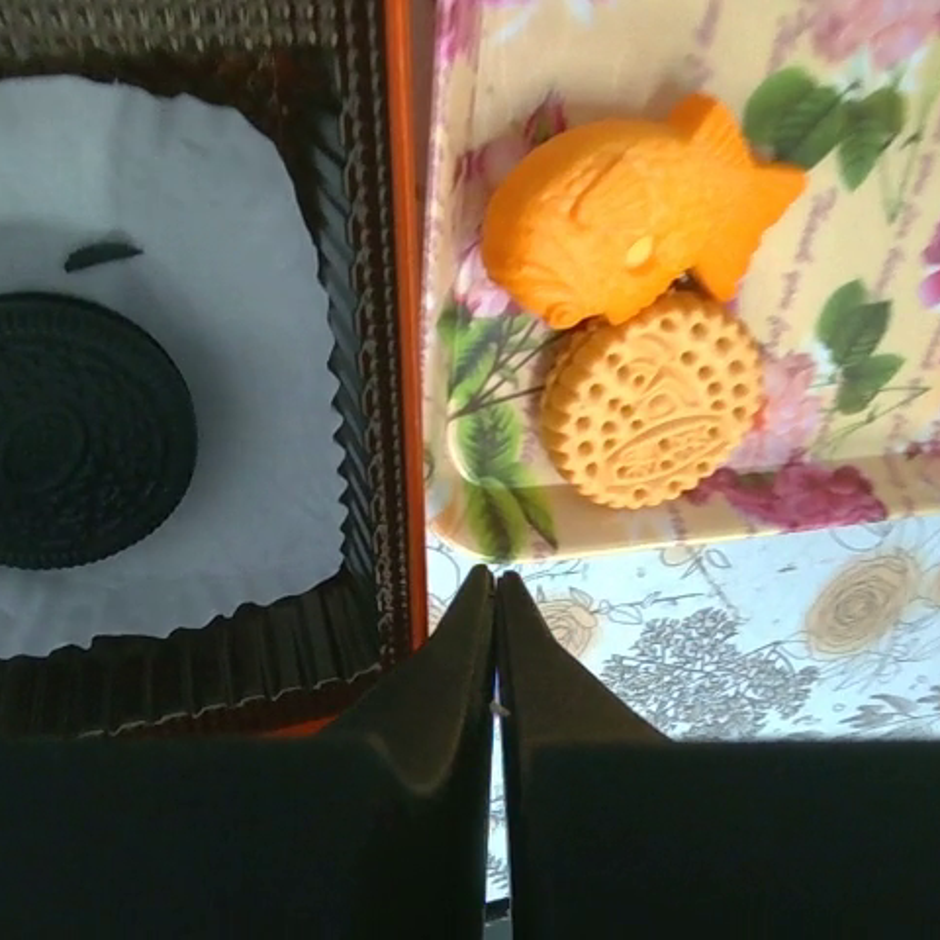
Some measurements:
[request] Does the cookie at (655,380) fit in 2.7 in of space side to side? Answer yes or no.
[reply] Yes.
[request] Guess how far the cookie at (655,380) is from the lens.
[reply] 6.6 in.
